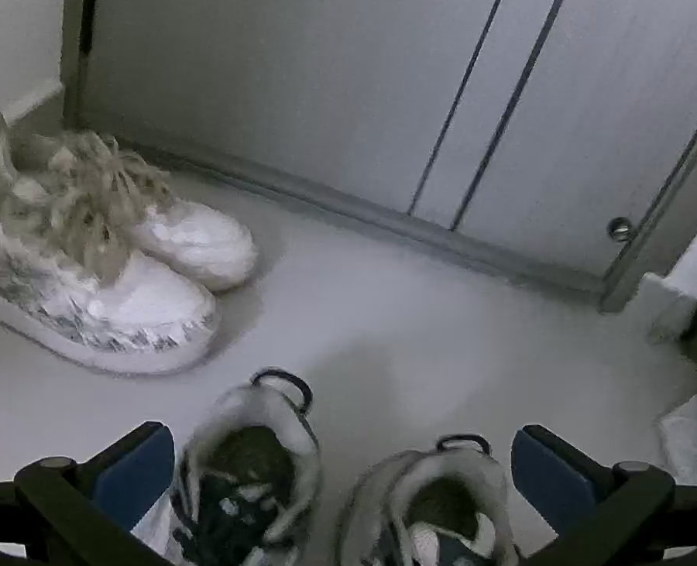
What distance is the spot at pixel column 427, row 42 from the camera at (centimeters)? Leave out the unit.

50.7

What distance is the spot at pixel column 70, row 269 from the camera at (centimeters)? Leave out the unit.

41.3

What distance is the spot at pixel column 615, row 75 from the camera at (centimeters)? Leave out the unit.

48.7

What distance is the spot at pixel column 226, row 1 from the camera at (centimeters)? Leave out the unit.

50.9

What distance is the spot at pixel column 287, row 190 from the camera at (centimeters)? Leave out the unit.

62.8

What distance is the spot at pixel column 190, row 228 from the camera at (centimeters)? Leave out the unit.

50.9

